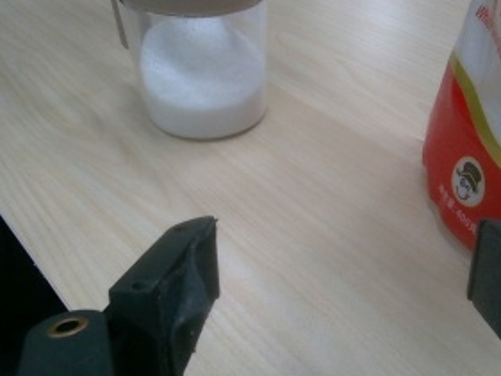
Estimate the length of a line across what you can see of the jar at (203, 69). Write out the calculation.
Actual size ≈ 7.3 cm
Edges: (138, 69), (266, 69)
Size in pixels = 266 - 138 = 128 px
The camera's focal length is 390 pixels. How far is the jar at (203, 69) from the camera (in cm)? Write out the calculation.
Distance = focal length · actual size / size in pixels = 390 · 7.3 / 128 = 22.2 cm
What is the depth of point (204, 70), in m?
0.208
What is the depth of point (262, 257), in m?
0.183
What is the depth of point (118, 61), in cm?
30.1
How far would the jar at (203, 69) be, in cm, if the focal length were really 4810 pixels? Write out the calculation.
Distance = focal length · actual size / size in pixels = 4810 · 7.3 / 128 = 274.3 cm
